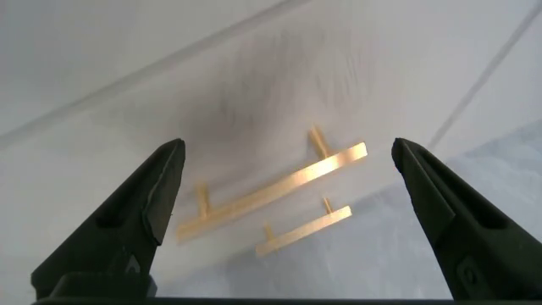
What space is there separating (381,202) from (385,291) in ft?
0.59

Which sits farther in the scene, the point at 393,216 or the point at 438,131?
the point at 393,216

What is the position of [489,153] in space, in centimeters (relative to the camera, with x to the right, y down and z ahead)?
(48.6, 0.5, 60.3)

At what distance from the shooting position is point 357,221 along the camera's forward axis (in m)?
0.62

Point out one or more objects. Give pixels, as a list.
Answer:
- bottom drawer handle (306,229)

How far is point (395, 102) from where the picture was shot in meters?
0.23

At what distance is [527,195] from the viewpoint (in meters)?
0.56

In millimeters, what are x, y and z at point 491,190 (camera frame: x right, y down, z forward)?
(467, 82, 574)

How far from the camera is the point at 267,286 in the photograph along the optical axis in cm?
61.5

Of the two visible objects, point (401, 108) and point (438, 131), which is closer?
point (401, 108)

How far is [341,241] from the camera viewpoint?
61.1 centimetres

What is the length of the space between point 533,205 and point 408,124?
1.626 ft

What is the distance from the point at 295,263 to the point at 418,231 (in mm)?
274

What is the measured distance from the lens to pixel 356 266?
1.917 feet

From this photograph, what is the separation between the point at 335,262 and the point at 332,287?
5.2 centimetres

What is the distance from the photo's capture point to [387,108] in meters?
0.23

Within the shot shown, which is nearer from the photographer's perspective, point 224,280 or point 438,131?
point 438,131

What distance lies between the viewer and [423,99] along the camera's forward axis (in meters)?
0.24
